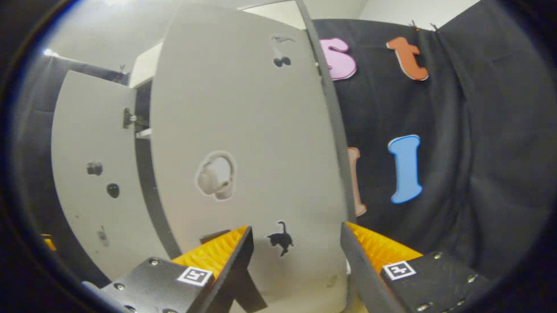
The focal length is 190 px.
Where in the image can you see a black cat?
[281, 237]

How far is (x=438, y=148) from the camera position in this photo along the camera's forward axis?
0.572 meters

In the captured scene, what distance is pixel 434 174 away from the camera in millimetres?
586

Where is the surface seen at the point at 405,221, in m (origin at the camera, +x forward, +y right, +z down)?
(0.629, 0.553, 0.339)

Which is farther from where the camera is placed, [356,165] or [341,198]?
[356,165]

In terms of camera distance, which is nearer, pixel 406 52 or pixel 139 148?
pixel 139 148

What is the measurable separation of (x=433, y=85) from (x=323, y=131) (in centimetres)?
74.1

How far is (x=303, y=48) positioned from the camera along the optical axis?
27.2cm

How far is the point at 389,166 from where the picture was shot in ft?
2.028

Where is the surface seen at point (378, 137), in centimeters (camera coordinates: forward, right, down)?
(61.2, 37.2, -8.1)

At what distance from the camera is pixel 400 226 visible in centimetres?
63.4

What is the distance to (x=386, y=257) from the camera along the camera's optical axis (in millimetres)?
80

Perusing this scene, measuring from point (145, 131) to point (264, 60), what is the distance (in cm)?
37.3

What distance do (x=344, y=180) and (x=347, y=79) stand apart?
0.505 metres

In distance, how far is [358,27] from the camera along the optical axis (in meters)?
0.573

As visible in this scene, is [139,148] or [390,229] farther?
[390,229]

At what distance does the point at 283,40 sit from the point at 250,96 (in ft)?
0.478

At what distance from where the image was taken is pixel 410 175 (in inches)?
23.93
